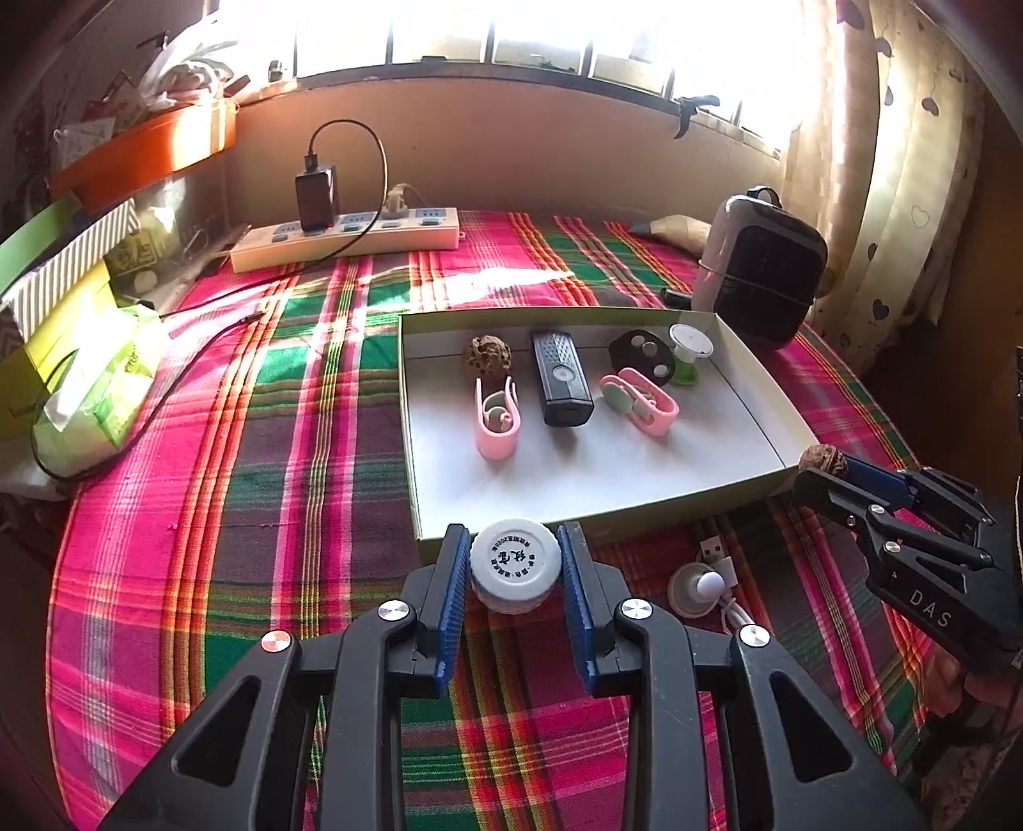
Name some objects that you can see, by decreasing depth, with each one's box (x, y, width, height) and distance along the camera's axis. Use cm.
1. white power strip: [230, 208, 230, 64], 35.4 cm
2. black power adapter: [295, 151, 45, 81], 31.2 cm
3. black oval object: [609, 329, 67, 58], 25.1 cm
4. shallow white box: [398, 307, 418, 255], 23.6 cm
5. pink plastic clip: [600, 367, 79, 70], 21.8 cm
6. pink plastic clip: [475, 377, 45, 83], 21.2 cm
7. black remote control: [532, 331, 62, 96], 20.7 cm

